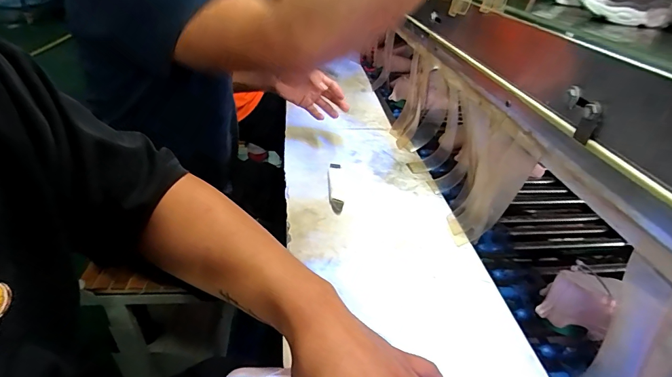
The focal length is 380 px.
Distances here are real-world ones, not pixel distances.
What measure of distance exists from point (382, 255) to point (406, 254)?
0.038 meters

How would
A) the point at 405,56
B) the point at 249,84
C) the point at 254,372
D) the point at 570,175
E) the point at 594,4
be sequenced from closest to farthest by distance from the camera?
the point at 254,372 → the point at 570,175 → the point at 594,4 → the point at 249,84 → the point at 405,56

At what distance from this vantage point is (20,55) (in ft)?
0.908

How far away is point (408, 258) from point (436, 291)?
0.069 metres

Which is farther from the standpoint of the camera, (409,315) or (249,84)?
(249,84)

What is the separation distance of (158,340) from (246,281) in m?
0.842

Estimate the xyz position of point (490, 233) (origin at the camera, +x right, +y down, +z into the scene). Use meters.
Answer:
(0.283, 0.083, 0.703)

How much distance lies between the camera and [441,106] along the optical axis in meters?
1.240

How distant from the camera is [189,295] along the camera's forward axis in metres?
0.821

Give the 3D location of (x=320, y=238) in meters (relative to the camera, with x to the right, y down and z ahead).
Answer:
(-0.024, 0.078, 0.602)

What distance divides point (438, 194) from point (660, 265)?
42.7 centimetres

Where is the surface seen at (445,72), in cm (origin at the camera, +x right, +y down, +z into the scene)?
(21.6, -22.8, 75.9)

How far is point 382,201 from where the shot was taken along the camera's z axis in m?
0.709

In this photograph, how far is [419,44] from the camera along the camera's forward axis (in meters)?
0.901

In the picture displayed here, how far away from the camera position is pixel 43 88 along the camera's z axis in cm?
27.9

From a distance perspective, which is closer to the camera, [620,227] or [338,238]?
[620,227]

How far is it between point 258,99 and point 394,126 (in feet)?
1.950

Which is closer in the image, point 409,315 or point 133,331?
point 409,315

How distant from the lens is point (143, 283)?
2.706 ft

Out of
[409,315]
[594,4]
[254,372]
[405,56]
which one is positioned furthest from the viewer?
[405,56]

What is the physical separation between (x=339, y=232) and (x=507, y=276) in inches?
11.05

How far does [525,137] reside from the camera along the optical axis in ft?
1.638

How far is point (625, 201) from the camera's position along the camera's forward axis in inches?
13.80
